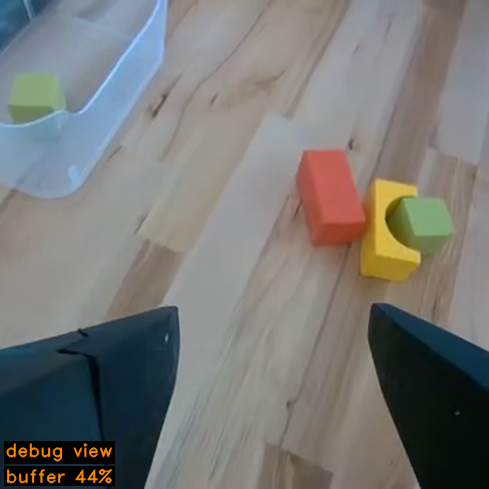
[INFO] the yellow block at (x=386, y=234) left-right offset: 8.6 cm to the right
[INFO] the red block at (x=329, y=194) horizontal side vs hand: right
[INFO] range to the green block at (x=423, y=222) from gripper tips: 21.6 cm
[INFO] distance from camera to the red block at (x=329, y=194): 29.4 cm
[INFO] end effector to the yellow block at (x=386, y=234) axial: 17.3 cm
